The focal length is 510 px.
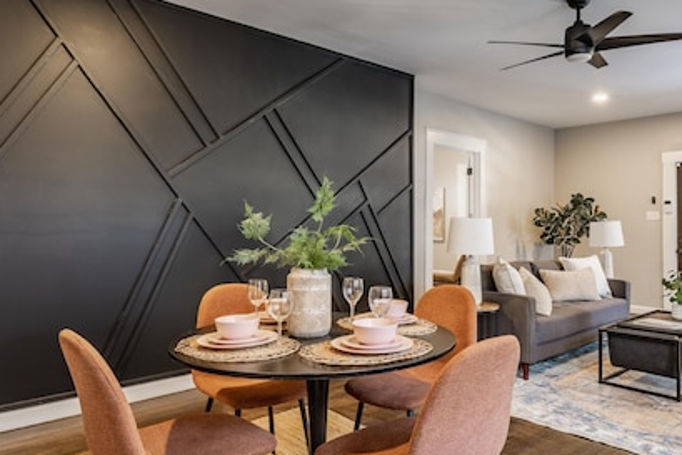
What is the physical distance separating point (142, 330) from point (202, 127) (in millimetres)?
1460

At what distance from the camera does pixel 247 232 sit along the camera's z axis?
1963 mm

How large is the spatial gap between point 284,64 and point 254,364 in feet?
10.4

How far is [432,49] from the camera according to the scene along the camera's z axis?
4.35 metres

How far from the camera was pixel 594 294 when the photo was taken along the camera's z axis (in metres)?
4.83

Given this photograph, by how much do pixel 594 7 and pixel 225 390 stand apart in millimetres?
3304

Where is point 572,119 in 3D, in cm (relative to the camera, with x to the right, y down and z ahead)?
(320, -150, 676)

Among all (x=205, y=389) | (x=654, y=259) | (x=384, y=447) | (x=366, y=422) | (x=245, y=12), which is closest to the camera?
(x=384, y=447)

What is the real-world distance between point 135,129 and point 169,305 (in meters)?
1.21

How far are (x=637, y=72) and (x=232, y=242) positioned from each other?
4090 millimetres

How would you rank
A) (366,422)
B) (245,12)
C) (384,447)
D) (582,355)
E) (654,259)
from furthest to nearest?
(654,259) > (582,355) > (245,12) > (366,422) > (384,447)

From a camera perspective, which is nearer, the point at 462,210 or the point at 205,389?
the point at 205,389

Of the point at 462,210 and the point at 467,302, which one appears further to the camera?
the point at 462,210

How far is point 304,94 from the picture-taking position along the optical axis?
4347mm

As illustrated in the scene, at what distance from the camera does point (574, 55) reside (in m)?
3.23

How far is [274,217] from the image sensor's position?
4.18m

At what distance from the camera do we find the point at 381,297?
2.01 metres

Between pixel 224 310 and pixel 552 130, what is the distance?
640 cm

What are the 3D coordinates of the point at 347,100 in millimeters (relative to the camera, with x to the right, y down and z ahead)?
(75, -1151, 4664)

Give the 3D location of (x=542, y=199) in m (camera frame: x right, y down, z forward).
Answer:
(2.96, -0.42, 7.24)

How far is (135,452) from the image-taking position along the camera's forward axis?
143 centimetres

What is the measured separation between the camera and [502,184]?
259 inches

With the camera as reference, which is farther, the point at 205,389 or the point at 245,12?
the point at 245,12
